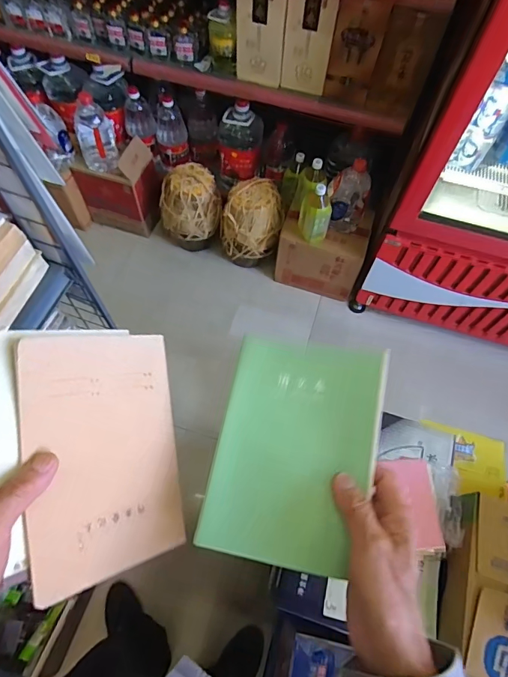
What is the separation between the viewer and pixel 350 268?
1507 millimetres

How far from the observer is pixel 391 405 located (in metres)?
1.726

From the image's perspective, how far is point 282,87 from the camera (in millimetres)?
1323

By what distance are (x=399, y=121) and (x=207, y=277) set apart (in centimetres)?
85.1

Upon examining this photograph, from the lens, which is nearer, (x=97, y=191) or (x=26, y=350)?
(x=26, y=350)

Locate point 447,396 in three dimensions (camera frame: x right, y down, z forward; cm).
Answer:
(76.3, 22.9, 164.9)

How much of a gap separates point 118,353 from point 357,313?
4.439ft

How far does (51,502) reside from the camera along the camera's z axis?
33.0 centimetres

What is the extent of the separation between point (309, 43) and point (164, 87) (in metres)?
0.626

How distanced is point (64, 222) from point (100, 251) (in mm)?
1216

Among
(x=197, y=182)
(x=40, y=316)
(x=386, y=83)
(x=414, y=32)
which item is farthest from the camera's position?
(x=197, y=182)

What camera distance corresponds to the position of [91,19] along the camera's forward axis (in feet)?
4.282

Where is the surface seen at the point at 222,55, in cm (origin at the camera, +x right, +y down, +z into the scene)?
(-9.6, -87.2, 129.1)

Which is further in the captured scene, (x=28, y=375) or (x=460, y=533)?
(x=460, y=533)

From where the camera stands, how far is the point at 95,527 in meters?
0.351

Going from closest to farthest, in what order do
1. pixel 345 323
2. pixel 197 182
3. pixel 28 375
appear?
pixel 28 375
pixel 197 182
pixel 345 323

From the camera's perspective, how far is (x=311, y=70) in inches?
48.94

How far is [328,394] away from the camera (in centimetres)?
40.1

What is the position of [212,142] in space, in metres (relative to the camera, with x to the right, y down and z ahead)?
(-0.165, -0.780, 1.666)

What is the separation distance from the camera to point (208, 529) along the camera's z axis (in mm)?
367

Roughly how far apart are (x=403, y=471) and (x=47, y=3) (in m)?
1.633

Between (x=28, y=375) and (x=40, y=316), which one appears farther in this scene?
(x=40, y=316)

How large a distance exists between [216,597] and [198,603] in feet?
0.160
